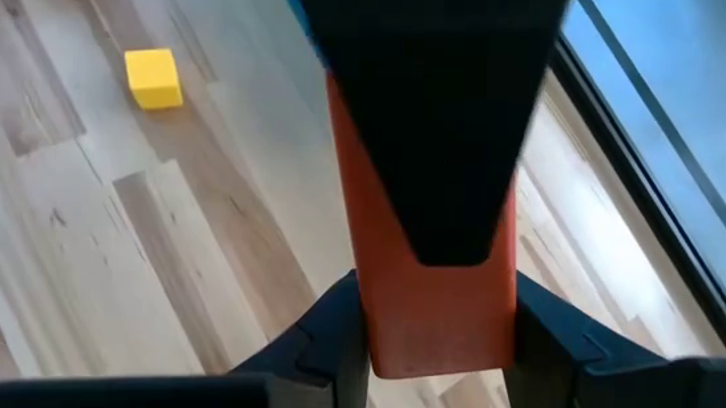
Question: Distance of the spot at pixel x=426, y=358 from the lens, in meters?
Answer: 0.08 m

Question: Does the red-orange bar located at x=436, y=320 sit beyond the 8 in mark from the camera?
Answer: no

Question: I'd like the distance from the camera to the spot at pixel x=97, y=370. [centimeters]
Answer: 27 cm

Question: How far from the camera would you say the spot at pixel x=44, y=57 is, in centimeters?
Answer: 32 cm

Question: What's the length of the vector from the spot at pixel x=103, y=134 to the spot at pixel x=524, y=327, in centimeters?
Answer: 33 cm

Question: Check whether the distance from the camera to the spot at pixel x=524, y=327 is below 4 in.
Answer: yes

